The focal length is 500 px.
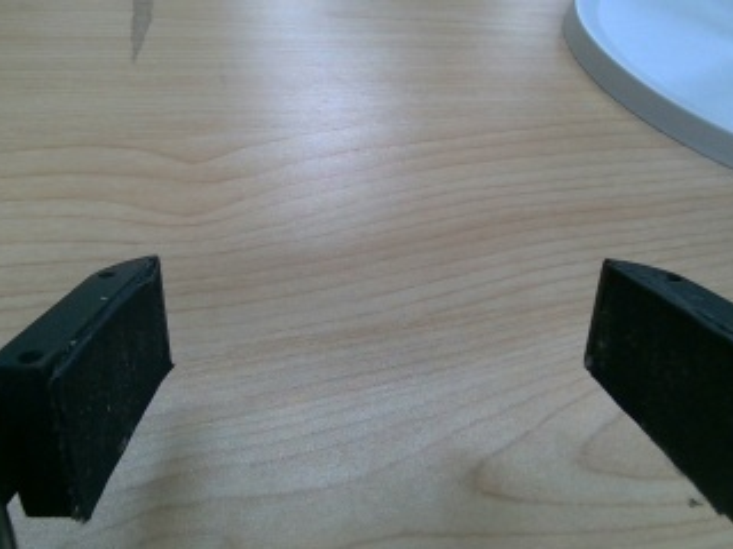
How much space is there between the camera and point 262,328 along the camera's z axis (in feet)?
0.421

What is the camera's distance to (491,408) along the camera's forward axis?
0.410 feet

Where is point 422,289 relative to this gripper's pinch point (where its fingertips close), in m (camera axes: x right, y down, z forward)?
(0.015, -0.003, 0.031)

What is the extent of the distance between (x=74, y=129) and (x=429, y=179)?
12.5cm

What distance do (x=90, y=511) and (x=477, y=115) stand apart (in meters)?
0.189

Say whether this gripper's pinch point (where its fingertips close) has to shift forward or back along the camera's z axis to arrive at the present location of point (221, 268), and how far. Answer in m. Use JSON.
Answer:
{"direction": "forward", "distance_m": 0.024}

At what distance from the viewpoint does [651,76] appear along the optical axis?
22.7 cm

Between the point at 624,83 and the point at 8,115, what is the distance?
24.7cm

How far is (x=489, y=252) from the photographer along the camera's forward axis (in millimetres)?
158

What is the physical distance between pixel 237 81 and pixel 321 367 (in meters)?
0.130

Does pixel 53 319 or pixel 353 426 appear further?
pixel 353 426

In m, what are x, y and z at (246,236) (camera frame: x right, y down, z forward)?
(-0.036, -0.011, 0.146)

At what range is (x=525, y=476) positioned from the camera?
116 mm

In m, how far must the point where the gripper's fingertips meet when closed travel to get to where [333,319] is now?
0.022

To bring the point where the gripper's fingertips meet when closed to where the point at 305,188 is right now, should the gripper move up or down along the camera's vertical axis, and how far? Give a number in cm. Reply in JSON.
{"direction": "up", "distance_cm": 3.6}

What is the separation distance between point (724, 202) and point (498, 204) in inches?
3.57

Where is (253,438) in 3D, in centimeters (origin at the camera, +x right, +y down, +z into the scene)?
(-2.6, 3.7, 11.1)

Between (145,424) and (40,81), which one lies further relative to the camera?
(40,81)

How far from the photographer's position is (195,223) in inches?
5.77

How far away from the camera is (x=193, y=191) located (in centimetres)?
15.5

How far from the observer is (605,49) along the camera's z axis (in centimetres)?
23.4

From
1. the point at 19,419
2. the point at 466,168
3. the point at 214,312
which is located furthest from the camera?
the point at 466,168

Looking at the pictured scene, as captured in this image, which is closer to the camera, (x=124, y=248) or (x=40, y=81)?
(x=124, y=248)

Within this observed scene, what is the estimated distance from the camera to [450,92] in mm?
214

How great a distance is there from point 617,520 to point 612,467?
12 mm

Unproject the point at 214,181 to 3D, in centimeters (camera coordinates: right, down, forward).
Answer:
(-5.0, -3.0, 15.9)

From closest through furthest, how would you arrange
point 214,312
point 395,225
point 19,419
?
point 19,419 < point 214,312 < point 395,225
